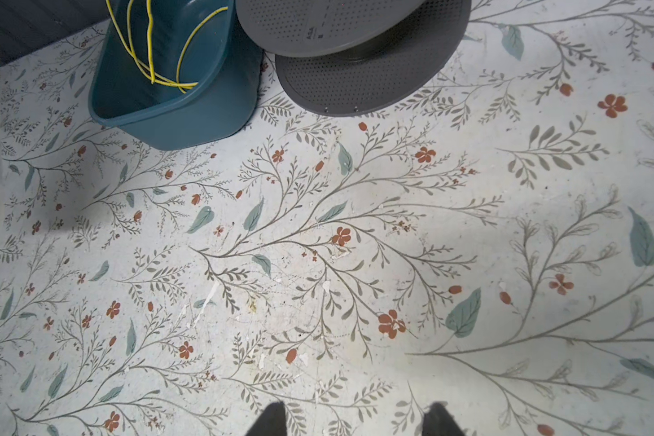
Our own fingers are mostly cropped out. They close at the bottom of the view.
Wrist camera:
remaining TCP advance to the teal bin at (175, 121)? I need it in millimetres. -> 235 millimetres from the fingertips.
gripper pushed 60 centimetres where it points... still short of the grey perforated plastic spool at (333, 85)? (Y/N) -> N.
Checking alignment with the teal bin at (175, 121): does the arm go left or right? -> Left, judging by the image.
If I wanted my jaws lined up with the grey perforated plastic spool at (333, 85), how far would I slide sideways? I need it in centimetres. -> Best guess: 1.7 centimetres to the left.
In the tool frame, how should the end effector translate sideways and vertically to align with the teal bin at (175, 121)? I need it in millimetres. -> Move the gripper 161 millimetres to the left and 60 millimetres up.
